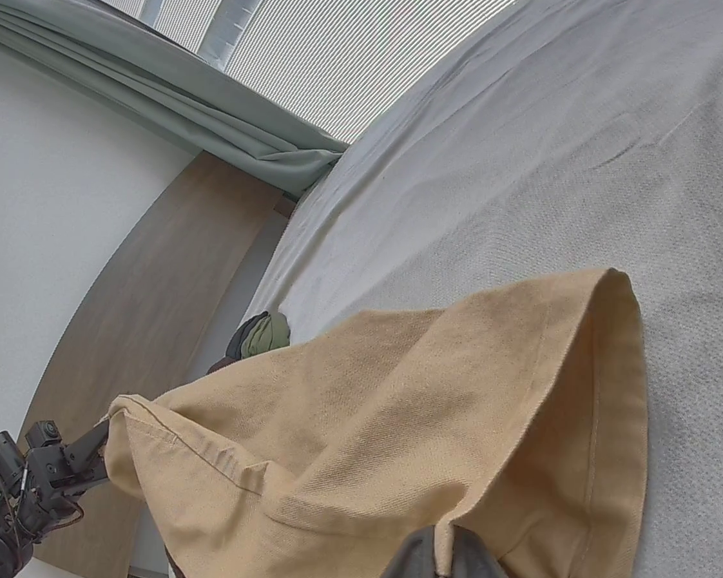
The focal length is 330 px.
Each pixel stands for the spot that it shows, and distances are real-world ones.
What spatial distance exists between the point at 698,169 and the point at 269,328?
1.780 ft

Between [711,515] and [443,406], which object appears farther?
[443,406]

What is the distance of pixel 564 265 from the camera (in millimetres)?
142

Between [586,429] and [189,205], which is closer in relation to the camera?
[586,429]

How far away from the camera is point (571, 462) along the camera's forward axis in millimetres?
82

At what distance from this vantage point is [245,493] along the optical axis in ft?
0.547

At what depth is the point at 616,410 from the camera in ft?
0.264

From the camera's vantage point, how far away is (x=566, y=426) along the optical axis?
8.8 centimetres

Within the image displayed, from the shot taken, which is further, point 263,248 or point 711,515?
point 263,248

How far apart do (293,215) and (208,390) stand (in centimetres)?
113.1

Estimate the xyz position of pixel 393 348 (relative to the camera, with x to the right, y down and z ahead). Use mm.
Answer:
(16, 31, 172)

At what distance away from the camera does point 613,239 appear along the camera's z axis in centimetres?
12.5

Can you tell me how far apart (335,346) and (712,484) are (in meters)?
0.194

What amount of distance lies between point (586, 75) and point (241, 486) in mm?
387

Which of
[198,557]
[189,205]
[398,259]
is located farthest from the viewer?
[189,205]

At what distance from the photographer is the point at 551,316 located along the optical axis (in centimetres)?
9.9

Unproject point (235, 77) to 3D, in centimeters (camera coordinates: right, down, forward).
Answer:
(-49.1, -78.9, 117.1)

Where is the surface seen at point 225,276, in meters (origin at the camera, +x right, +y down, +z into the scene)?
(-0.479, -0.054, 1.182)

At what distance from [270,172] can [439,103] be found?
902 mm

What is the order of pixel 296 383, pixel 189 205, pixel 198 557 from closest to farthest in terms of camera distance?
pixel 198 557
pixel 296 383
pixel 189 205

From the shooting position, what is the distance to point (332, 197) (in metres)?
0.836

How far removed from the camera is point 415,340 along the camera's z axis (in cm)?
16.5

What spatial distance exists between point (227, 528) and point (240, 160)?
133.9 centimetres
